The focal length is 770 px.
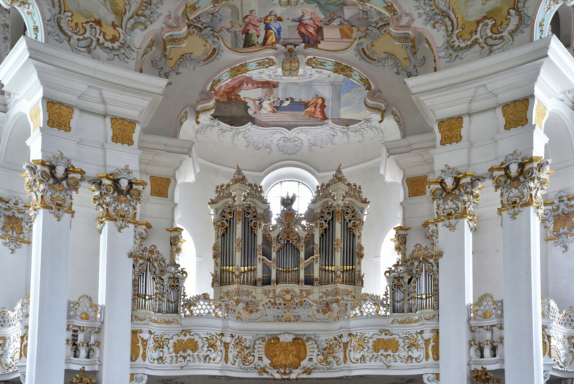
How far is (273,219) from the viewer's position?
81.9 ft

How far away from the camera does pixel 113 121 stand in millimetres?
16703

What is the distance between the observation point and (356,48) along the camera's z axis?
20.7 m

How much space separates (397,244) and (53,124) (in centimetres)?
881

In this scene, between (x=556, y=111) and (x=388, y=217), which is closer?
(x=556, y=111)

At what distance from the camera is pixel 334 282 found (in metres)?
18.7

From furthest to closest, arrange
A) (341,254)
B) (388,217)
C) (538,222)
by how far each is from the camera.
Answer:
(388,217) > (341,254) > (538,222)

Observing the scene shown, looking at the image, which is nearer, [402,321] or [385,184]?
[402,321]

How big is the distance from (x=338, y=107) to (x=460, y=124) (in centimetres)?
774

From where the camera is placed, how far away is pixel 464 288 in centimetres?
1591

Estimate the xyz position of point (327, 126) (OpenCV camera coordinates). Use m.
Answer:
(1.29, -2.09, 24.62)

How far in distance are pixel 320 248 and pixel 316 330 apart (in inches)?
84.7

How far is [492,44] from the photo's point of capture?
16.6 m

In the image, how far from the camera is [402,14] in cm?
1775

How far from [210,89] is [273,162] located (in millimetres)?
5113

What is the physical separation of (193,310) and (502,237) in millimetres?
7019

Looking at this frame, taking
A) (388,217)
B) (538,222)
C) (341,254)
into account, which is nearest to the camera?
(538,222)

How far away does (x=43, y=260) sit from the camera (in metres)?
15.0

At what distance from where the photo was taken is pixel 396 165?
20.4 metres

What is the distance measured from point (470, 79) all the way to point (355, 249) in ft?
16.7

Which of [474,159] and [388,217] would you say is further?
[388,217]

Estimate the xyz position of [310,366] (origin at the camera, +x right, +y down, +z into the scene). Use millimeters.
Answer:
(550, 4034, 17750)

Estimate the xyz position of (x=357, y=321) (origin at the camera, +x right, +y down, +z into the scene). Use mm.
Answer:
(1599, 2936, 17375)
